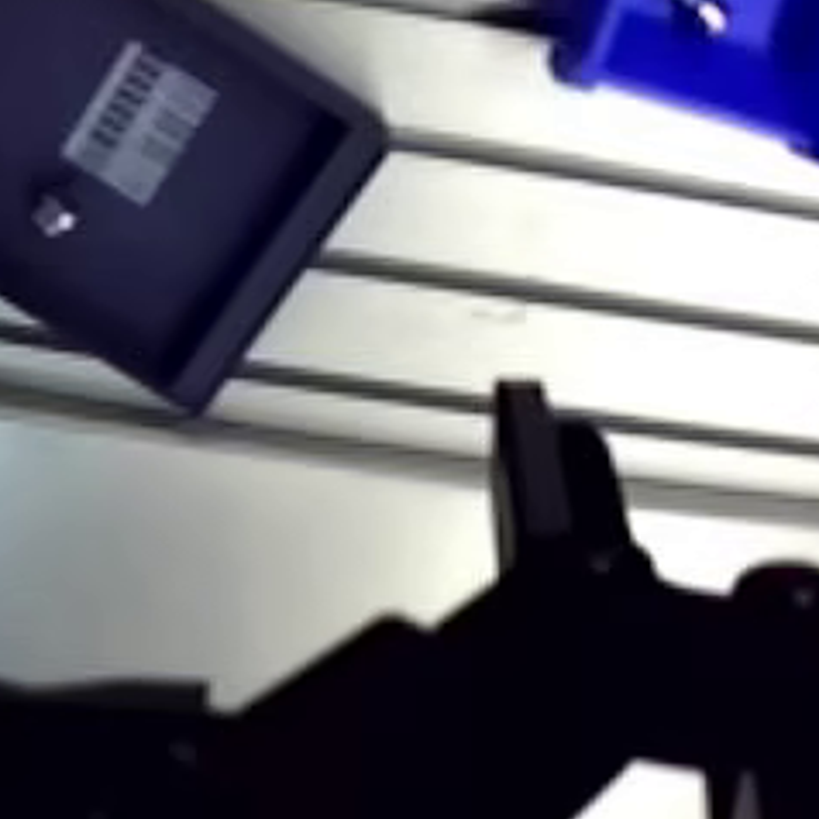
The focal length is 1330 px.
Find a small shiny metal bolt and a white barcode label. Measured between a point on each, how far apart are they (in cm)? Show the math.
Small shiny metal bolt: pixel (710, 18), depth ≈ 43.8 cm
White barcode label: pixel (139, 122), depth ≈ 45.6 cm
Difference across the image ≈ 20.0 cm
Depth difference = 45.6 − 43.8 = 1.8 cm
Straight-line distance = √(difference across the image² + depth difference²) = √(20.0² + 1.8²) = 20.1 cm
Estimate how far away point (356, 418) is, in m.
0.510
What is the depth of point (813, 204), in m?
0.478
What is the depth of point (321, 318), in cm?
49.2
